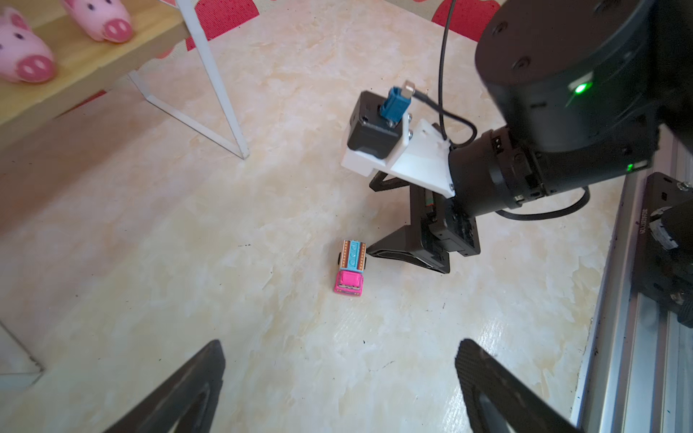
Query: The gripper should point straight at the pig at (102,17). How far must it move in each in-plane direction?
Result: 16 centimeters to the left, 12 centimeters up
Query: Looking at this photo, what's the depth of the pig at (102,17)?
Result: approx. 16 centimeters
